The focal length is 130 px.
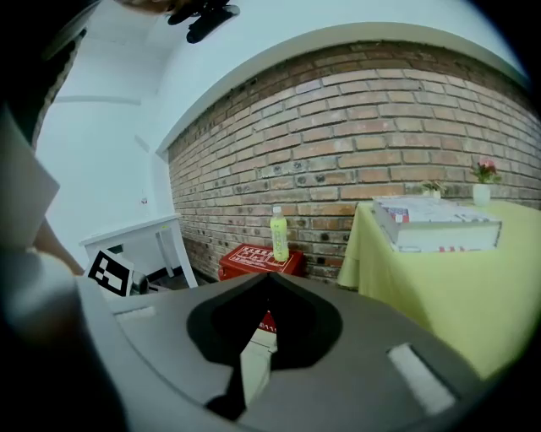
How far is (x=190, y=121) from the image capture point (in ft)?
2.446

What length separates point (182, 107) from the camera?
2.057ft

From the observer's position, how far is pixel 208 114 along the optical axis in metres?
0.705

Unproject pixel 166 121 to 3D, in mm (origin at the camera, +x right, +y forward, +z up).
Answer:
(-899, 775, 777)

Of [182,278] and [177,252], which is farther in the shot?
[182,278]

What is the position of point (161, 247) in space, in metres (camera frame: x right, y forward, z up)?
(-1.244, 1.162, -0.406)

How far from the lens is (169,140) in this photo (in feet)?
2.956

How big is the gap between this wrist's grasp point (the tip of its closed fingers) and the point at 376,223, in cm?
22.3

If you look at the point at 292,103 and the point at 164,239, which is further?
the point at 164,239

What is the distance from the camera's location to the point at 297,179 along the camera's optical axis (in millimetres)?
513

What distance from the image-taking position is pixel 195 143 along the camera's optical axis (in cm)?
82.4

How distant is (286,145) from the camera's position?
0.509 m

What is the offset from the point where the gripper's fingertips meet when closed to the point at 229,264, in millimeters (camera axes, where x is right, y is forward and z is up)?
(-181, 426, -183)

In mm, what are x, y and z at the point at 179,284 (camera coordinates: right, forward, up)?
(-979, 1081, -779)

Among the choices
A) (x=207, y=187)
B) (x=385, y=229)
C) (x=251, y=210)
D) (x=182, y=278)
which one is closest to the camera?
(x=385, y=229)

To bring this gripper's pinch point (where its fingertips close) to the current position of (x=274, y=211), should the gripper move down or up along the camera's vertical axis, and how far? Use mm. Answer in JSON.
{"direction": "up", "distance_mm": 56}

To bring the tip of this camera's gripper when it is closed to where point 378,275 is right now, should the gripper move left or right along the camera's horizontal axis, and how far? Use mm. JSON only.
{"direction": "right", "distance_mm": 154}

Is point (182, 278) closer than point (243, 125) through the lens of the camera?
No

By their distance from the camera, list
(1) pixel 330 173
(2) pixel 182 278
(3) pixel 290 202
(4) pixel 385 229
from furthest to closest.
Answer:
(2) pixel 182 278, (3) pixel 290 202, (1) pixel 330 173, (4) pixel 385 229

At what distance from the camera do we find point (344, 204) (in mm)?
443

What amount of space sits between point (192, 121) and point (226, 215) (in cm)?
76.7

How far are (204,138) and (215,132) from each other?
12.6 cm

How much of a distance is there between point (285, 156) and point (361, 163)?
11.87 inches

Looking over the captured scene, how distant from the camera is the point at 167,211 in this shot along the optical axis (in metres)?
1.192

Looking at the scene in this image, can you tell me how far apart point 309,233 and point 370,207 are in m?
0.271

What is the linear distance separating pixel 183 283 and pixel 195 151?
4.292 feet

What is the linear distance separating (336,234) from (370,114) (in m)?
0.483
